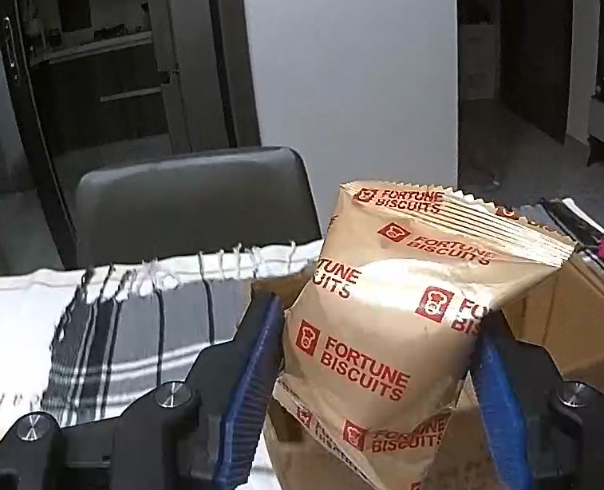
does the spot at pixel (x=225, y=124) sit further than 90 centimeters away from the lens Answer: yes
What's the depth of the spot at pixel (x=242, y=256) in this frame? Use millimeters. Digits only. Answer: 658
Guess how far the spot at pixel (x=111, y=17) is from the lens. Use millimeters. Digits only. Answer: 3170
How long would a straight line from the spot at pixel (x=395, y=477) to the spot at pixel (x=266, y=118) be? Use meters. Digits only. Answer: 1.313
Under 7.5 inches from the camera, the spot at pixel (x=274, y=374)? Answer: yes
